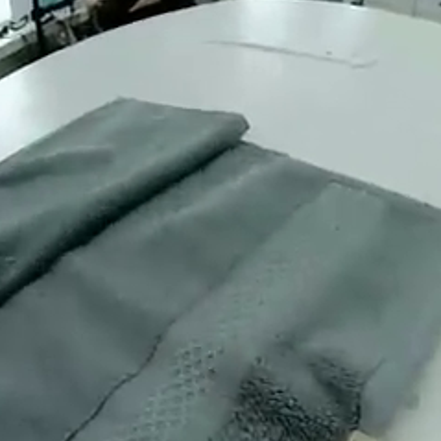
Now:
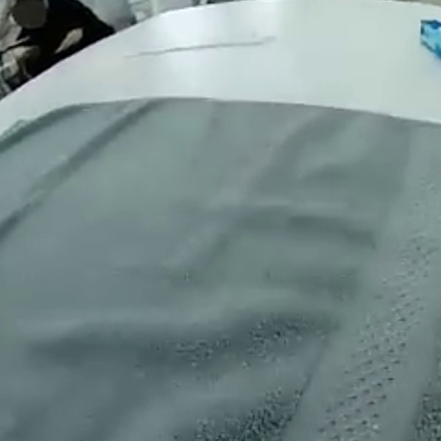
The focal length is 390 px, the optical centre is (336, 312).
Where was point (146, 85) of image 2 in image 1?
[215, 91]
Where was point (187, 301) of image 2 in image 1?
out of view
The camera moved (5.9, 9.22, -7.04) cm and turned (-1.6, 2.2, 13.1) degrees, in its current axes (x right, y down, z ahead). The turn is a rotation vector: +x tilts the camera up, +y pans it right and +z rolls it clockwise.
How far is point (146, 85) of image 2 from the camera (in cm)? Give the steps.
Match in image 1: (215, 91)
Lens distortion: too large to triangulate
Depth by eye ≈ 38.5 cm
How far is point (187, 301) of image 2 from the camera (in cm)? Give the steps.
Match in image 1: out of view, so can't triangulate
Depth by eye ≈ 17.1 cm
